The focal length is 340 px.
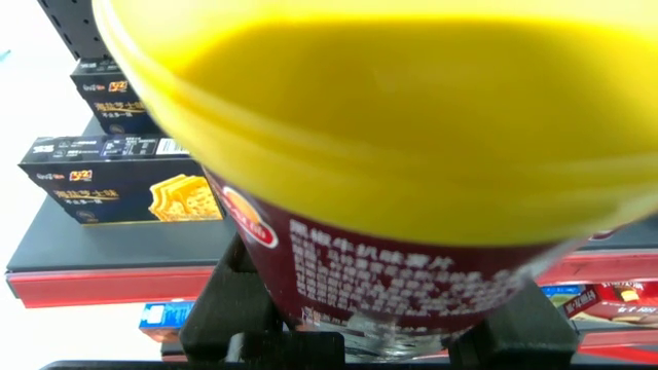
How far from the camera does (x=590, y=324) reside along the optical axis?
2.374ft

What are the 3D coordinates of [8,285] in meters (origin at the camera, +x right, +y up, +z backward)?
(-0.329, -0.099, -0.338)

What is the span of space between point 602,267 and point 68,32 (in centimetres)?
74.1

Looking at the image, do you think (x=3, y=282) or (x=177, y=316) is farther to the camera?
(x=177, y=316)

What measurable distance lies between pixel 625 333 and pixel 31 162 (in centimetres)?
105.6

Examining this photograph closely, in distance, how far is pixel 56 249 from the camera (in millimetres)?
349

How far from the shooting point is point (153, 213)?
36.3cm

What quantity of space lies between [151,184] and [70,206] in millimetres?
96

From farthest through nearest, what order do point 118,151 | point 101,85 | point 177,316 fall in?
point 177,316, point 101,85, point 118,151

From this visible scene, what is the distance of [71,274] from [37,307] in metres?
0.066

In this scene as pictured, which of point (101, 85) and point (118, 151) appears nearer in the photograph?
point (118, 151)

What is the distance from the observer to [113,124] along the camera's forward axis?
1.425ft

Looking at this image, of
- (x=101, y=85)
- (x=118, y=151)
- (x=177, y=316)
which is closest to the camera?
(x=118, y=151)

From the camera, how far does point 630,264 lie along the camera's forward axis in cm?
39.2

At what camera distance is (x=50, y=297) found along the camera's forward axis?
350 millimetres

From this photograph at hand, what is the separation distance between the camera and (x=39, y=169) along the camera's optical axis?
0.979 ft

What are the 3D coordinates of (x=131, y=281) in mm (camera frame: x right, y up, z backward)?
(-209, -97, -348)

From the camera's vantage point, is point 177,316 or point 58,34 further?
point 177,316

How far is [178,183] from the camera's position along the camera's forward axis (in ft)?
1.077

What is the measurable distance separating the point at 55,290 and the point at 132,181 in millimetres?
151

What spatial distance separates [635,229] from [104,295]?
62.2cm

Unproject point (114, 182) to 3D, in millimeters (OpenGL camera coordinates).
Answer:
(-207, 6, -318)

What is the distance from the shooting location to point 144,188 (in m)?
0.329
